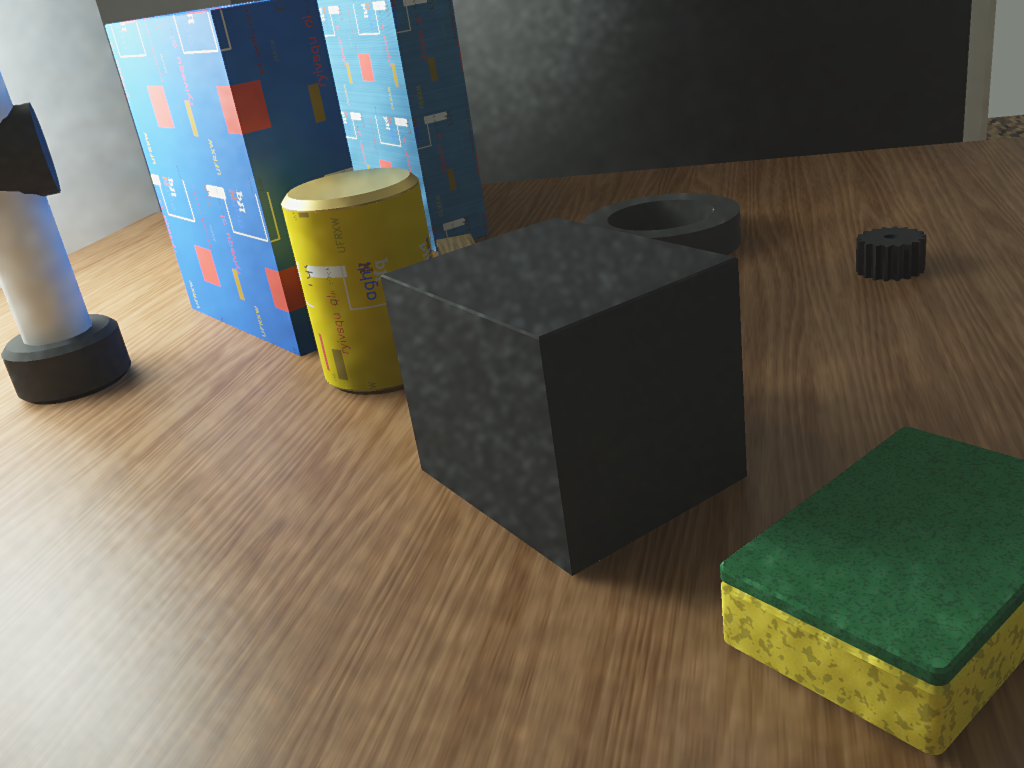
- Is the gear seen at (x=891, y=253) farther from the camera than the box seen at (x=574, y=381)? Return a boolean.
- true
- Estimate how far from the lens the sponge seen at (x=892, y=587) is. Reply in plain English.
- Its depth is about 262 mm.
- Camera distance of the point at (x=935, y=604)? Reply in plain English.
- It's 253 mm away.
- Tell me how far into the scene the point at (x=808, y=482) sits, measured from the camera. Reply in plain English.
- About 371 mm from the camera.
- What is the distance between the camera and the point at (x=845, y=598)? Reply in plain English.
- Approximately 260 mm.
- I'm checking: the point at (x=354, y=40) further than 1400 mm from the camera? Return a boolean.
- false
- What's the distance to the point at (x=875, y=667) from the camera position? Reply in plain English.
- 247 mm or so.
